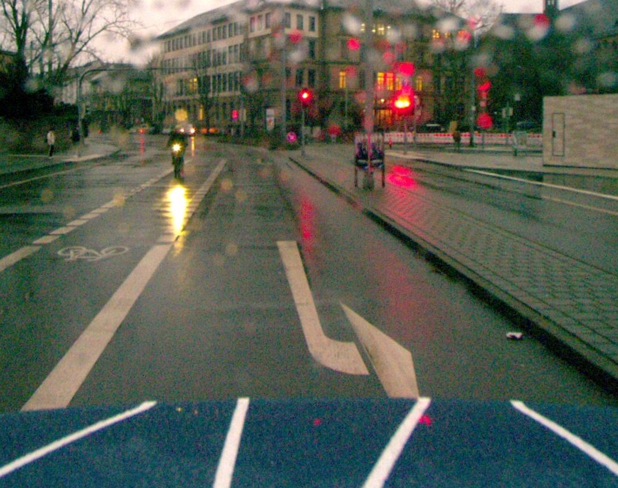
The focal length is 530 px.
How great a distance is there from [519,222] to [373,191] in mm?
3362

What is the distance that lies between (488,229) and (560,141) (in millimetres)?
14927

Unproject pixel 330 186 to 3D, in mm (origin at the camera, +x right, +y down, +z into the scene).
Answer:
(487, -1505, 13902)

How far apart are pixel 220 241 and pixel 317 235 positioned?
4.91 feet

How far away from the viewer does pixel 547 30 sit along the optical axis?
67.3 m

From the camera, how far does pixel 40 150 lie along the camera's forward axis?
108 ft

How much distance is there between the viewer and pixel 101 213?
1058cm

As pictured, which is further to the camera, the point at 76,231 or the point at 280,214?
the point at 280,214

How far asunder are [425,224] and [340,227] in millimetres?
1333

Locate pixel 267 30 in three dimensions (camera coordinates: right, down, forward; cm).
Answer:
(-626, -3119, 7452)

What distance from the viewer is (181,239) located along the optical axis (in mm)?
8204

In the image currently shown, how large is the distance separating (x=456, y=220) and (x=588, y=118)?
1502 centimetres

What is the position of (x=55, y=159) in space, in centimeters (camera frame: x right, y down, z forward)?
(-1417, -454, 2799)

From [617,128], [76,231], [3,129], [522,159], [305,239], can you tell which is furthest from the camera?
[3,129]

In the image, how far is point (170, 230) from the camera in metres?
9.00

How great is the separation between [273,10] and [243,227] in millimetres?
72180

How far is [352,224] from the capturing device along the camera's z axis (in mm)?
9277

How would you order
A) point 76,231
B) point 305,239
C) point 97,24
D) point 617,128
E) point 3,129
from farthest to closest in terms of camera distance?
point 97,24 > point 3,129 > point 617,128 > point 76,231 > point 305,239

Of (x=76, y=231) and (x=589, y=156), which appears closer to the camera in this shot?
(x=76, y=231)

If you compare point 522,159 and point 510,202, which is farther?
point 522,159

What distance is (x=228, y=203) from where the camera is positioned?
11768mm

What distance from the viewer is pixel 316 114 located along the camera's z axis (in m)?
77.5

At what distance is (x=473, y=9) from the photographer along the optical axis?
65.3m
